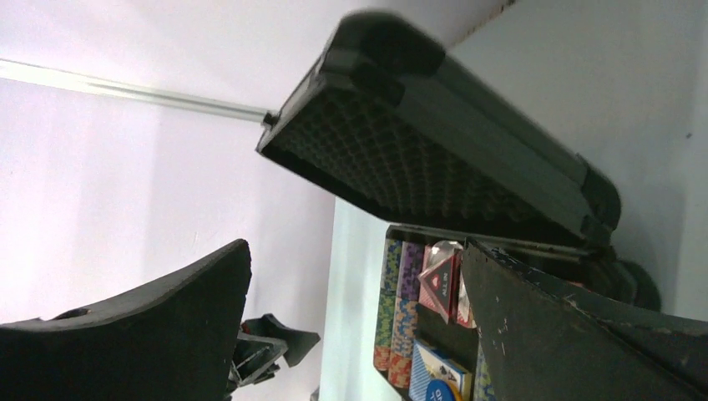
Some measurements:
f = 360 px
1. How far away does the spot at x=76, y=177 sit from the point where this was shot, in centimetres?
78.4
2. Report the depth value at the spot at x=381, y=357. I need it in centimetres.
48.0
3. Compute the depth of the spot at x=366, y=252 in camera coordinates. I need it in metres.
0.724
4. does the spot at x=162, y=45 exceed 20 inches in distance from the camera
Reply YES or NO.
YES
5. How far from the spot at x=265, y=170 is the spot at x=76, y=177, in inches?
16.2
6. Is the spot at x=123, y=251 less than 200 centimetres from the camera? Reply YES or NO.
YES
